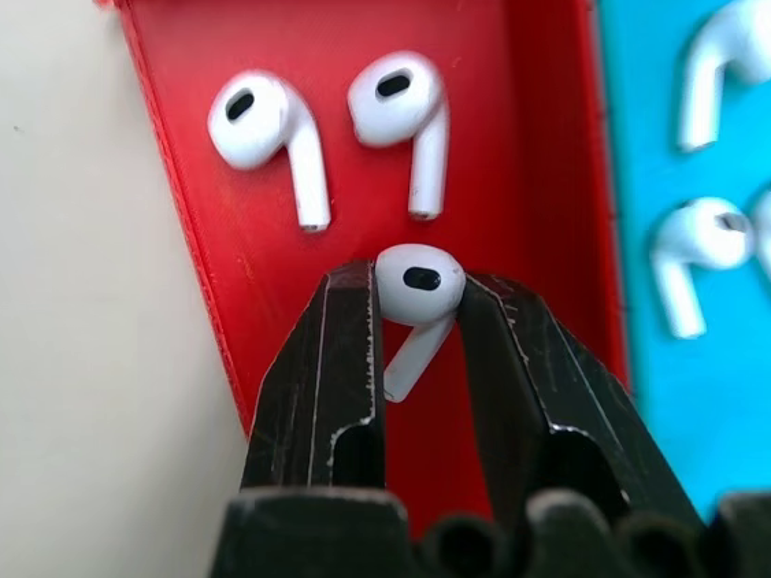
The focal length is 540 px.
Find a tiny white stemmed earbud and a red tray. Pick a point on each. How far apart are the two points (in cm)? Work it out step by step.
Tiny white stemmed earbud: pixel (752, 36), depth ≈ 10.3 cm
Red tray: pixel (299, 2), depth ≈ 9.8 cm
Gap across the image ≈ 8.6 cm
Depth gap = 10.3 - 9.8 = 0.5 cm
Distance = sqrt(gap across the image^2 + depth gap^2) = sqrt(8.6^2 + 0.5^2) = 8.6 cm
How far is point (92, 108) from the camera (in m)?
0.103
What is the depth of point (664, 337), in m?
0.123
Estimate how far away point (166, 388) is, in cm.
11.5
